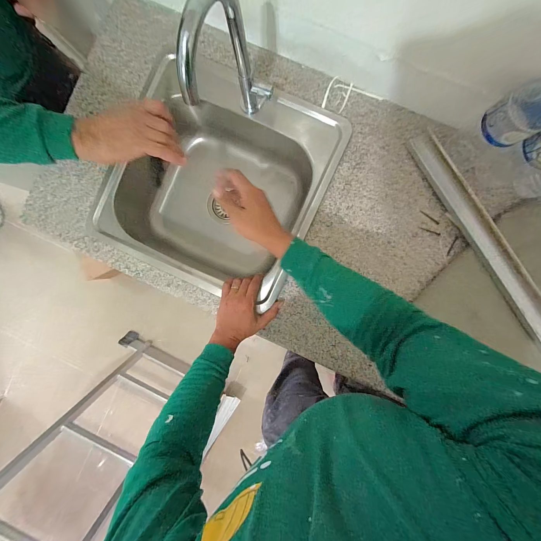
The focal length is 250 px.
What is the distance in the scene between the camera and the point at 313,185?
0.565 meters

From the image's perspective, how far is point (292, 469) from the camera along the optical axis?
0.248 metres

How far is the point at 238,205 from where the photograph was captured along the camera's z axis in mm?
407

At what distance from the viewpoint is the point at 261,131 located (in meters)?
0.644

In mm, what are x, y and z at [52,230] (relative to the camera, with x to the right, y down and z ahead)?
(-504, -92, 587)

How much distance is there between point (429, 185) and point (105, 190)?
717 millimetres

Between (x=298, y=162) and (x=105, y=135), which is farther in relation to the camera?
(x=298, y=162)

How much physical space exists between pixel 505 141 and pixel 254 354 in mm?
1345

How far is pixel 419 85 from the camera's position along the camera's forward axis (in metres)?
0.514

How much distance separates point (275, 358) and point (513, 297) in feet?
3.842

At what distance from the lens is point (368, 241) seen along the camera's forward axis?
0.562 metres

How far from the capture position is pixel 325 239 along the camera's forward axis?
56.8 cm

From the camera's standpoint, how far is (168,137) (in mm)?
428

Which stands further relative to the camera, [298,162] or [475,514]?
[298,162]

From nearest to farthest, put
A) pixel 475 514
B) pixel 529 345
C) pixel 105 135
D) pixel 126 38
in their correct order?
pixel 475 514 → pixel 105 135 → pixel 529 345 → pixel 126 38

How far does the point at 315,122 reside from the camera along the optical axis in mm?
561

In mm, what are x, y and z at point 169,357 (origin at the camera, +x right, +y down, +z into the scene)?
(-599, 516, 1504)

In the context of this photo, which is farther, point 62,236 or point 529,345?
point 62,236

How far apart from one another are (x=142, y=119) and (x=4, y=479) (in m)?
1.137

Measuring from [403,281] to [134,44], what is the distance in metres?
0.802

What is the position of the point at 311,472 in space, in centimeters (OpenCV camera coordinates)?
(3.8, 18.6, 23.4)

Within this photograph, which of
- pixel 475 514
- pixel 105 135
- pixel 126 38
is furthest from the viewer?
pixel 126 38

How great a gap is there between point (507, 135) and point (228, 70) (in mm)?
566
